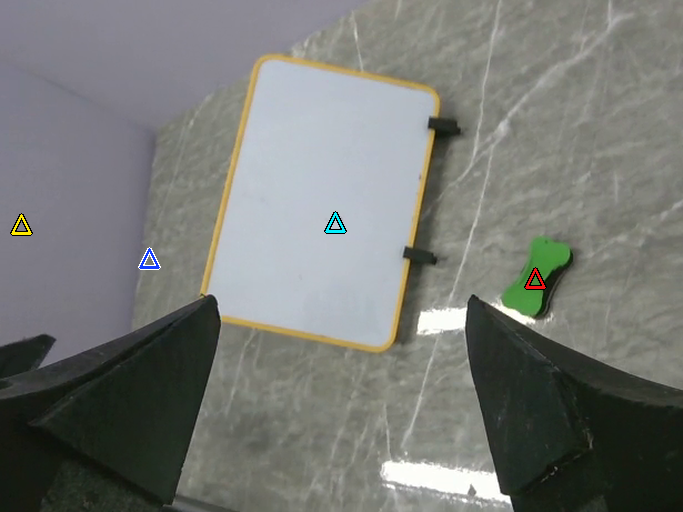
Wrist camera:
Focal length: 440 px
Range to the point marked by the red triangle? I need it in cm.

approximately 38.6 centimeters

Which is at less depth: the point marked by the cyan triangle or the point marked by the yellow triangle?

the point marked by the cyan triangle

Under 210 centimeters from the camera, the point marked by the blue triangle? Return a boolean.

true

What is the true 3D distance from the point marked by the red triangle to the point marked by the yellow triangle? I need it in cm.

approximately 83.3 centimeters

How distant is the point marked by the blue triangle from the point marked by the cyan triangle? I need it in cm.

approximately 54.9 centimeters

